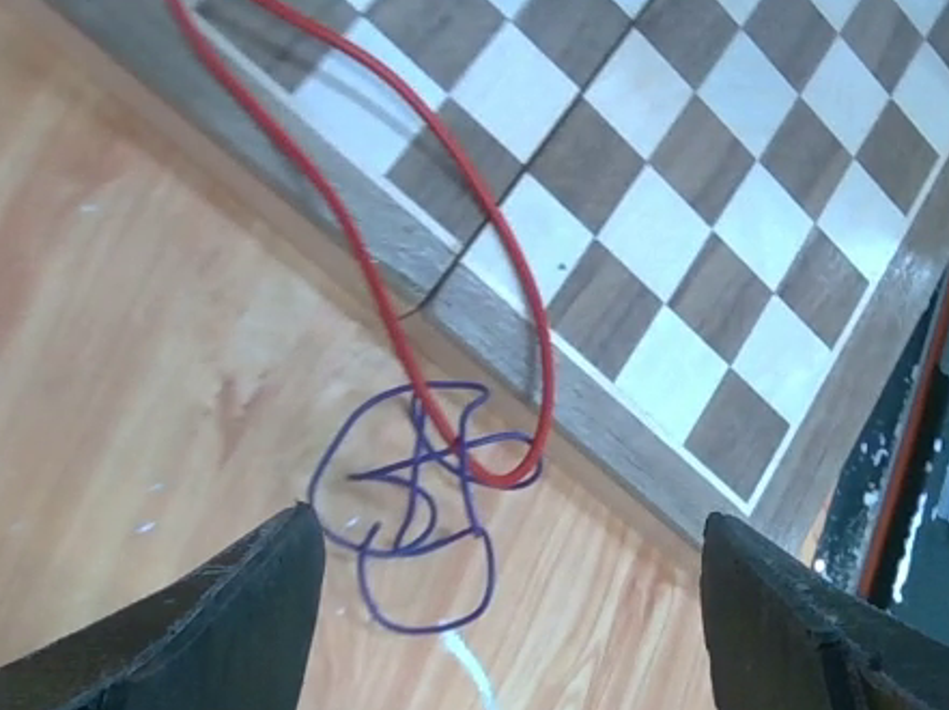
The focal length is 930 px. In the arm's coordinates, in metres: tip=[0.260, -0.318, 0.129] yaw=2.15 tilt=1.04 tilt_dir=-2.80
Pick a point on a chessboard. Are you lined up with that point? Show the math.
Chessboard: at (730, 76)
Where the gripper would land if it went straight down: (341, 525)
Gap right in the image ≈ 0.114 m
Gap up in the image ≈ 0.144 m
Image right, in the arm's axes = (cos(yaw), sin(yaw)) = (cos(2.15), sin(2.15)) = (-0.547, 0.837)
Image up, in the arm's axes = (-sin(yaw), cos(yaw)) = (-0.837, -0.547)
Move = gap right · image right + gap up · image up = 0.114 · (-0.547, 0.837) + 0.144 · (-0.837, -0.547) = (-0.183, 0.017) m
New position = tip + move = (0.260, -0.318) + (-0.183, 0.017) = (0.077, -0.301) m
Length of the move = √((-0.183)² + 0.017²) = 0.184 m
Lined up (within 0.02 m)? 0.184 ≥ 0.02, so no
